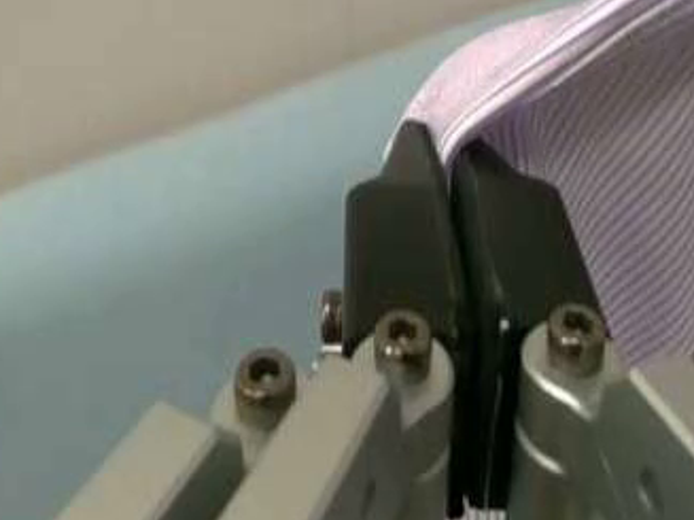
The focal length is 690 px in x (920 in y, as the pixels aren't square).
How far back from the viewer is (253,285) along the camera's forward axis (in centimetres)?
46.2

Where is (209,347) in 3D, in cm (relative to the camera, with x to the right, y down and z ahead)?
(-8.8, 4.1, 45.3)

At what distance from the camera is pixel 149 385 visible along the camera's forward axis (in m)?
0.44

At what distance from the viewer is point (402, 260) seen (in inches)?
4.43

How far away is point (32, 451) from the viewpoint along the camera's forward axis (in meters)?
0.43

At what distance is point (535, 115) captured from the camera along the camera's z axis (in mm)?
137

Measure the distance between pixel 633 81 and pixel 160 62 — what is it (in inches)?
17.51

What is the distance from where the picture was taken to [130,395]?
43.9cm

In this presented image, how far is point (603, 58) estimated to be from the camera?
13.1 centimetres

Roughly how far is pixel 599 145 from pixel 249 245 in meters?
0.34

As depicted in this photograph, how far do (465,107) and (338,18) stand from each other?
1.363 ft

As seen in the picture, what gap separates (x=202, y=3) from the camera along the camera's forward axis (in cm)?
51.8

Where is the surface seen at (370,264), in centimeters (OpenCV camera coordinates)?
(0.4, 0.0, 11.1)

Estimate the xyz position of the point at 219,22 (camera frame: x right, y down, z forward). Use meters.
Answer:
(-0.096, -0.135, 0.520)

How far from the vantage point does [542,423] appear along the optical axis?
9.7cm
